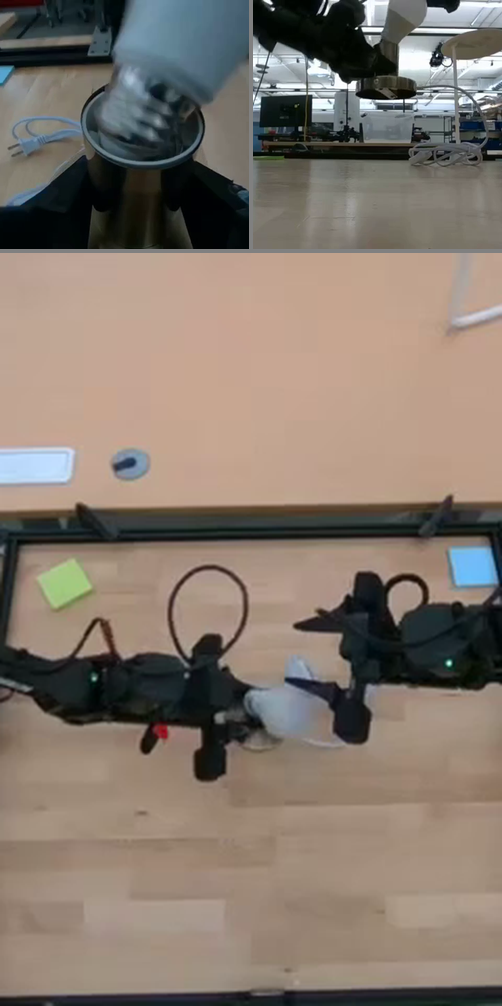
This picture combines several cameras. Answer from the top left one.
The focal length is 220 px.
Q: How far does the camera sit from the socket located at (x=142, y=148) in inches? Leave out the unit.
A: 2.6
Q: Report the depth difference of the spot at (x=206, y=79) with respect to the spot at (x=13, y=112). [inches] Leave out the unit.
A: -13.3
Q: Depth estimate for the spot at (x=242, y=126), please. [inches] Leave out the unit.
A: 13.6
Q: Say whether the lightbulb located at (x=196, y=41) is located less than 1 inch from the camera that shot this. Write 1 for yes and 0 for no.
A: 0
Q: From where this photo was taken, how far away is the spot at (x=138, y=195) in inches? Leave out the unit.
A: 2.8
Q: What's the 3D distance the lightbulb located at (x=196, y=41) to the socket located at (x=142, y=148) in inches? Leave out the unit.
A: 1.3
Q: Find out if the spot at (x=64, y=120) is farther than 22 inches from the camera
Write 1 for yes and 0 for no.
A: 0
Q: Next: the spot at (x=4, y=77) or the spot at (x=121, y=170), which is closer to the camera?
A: spot at (x=121, y=170)
